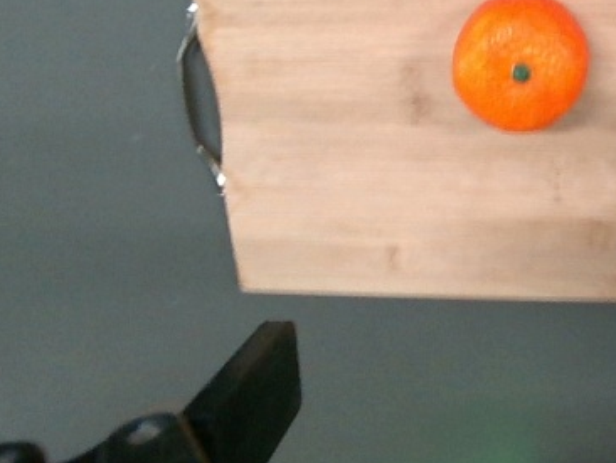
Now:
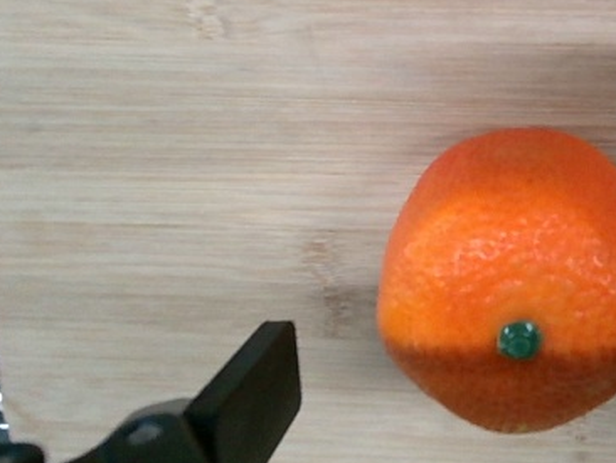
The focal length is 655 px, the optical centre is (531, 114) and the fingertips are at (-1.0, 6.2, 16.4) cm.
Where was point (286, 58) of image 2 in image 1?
out of view
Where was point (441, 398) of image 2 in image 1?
[483, 111]
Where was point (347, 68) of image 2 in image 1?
out of view
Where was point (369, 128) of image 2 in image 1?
out of view
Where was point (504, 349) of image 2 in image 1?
[514, 77]
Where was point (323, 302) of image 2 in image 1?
[411, 103]
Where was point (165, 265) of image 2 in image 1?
[324, 82]
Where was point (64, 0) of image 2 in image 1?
out of view
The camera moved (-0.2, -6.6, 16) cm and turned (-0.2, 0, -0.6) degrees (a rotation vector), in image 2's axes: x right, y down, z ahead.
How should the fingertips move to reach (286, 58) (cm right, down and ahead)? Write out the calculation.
In image 1: out of view, so can't triangulate
Estimated depth ≈ 17.5 cm
Right of the camera = (x - centre x) * depth / focal length = (286 - 531) * 17.5 / 655 = -6.5 cm
Down from the camera = (y - centre y) * depth / focal length = (58 - 114) * 17.5 / 655 = -1.5 cm
From the fingertips = (right, down, depth) - fingertips = (-6.5, -1.5, 17.5) - (-1.0, 6.2, 16.4) = (-5.5, -7.7, 1.1) cm
Between the fingers? no
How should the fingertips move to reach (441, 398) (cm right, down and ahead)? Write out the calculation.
In image 1: (483, 111)
Lens distortion: small
Corrected for the turn = (483, 111) rotated by (0.2, 0, 0.6) degrees = (483, 108)
Shift in y = 108 - 398 = -290 px
Pixels from centre = 108 - 114 = -6 px
Depth = (focal length * move down - pixels from centre * move ahead) / shift = (655 * (-6.6) - (-6) * 16) / (-290) = (-4323 - (-96)) / (-290) = -4227 / (-290) = 14.6 cm
Right of the camera = (x - centre x) * depth / focal length = (441 - 531) * 14.6 / 655 = -2.0 cm
Down from the camera = (y - centre y) * depth / focal length = (398 - 114) * 14.6 / 655 = 6.3 cm
From the fingertips = (right, down, depth) - fingertips = (-2.0, 6.3, 14.6) - (-1.0, 6.2, 16.4) = (-1.0, 0.1, -1.8) cm
Between the fingers? yes
